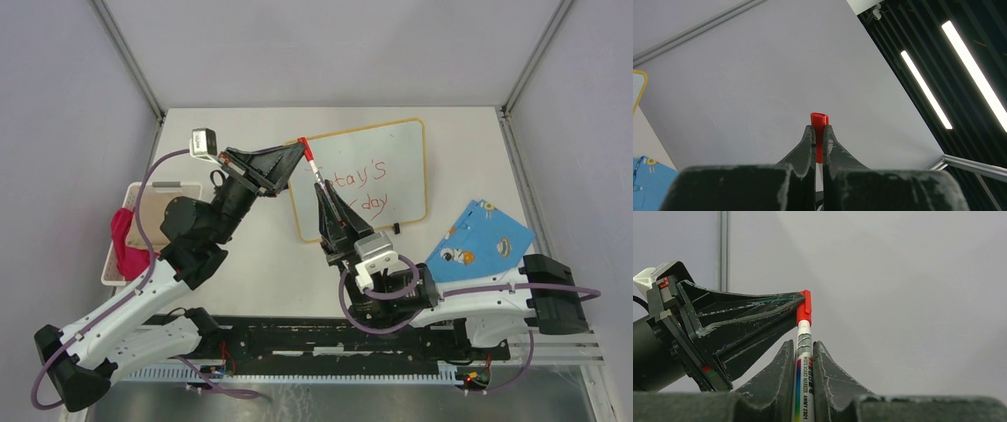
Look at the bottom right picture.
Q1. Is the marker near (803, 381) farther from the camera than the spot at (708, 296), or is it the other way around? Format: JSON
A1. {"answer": "spot at (708, 296)"}

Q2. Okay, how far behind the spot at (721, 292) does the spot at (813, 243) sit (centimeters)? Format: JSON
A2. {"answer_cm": 57.8}

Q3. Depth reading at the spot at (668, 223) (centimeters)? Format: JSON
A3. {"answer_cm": 69.2}

